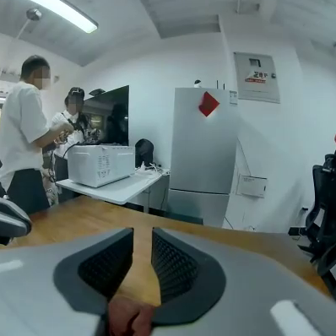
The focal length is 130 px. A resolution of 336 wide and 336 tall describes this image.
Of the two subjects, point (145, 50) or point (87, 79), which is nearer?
point (145, 50)

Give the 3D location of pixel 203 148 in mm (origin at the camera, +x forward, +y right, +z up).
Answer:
(1007, 285, 155)

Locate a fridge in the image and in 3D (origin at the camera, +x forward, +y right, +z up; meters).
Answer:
(204, 150), at (1.009, 0.292, 0.135)

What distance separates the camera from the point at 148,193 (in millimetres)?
1674

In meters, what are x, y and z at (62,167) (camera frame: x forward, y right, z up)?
(0.879, -0.925, 0.001)

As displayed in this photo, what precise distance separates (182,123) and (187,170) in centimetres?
38.1

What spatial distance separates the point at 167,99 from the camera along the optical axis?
148.2 cm

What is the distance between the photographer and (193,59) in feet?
4.214

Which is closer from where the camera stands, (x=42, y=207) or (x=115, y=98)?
(x=42, y=207)

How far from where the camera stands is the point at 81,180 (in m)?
0.679

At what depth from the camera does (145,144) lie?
4.674 feet

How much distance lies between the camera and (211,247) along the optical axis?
0.078 m

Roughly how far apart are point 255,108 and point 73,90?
6.095 ft

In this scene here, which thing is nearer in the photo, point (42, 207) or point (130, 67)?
point (42, 207)

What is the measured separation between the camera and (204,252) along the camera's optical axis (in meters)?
0.071

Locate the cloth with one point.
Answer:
[124,327]

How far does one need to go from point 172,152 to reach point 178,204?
1.498 ft

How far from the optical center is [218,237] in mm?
404

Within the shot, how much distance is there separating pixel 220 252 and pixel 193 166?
0.984 metres
